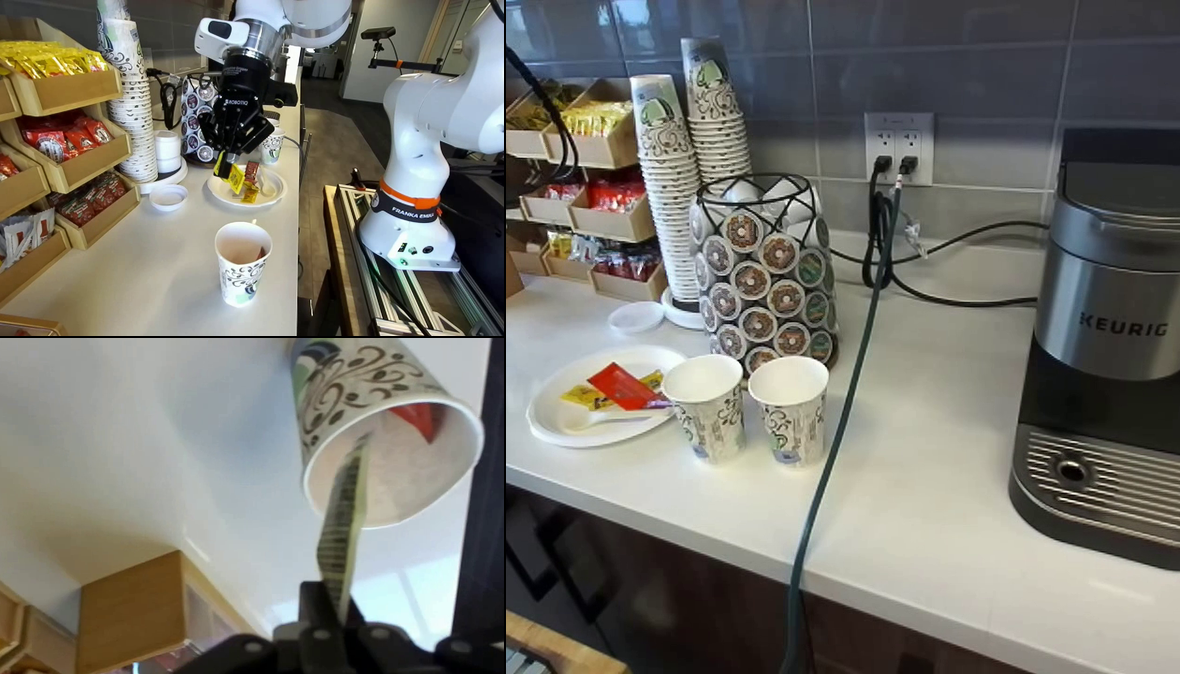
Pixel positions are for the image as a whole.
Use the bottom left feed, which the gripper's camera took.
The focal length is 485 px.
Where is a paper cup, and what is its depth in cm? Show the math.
Pixel: (367, 384)
Edge pixels: (299, 428), (471, 410)
Size in the image = √((471 − 299)² + (428 − 410)²) = 173 px
Physical size ≈ 7.8 cm
Depth = focal length × physical size / size in the image = 485 × 7.8 / 173 = 21.9 cm
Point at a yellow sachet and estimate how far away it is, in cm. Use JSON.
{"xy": [345, 524], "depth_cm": 14.6}
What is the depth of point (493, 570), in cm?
222.1
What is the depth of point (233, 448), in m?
0.36
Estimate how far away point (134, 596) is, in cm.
43.8
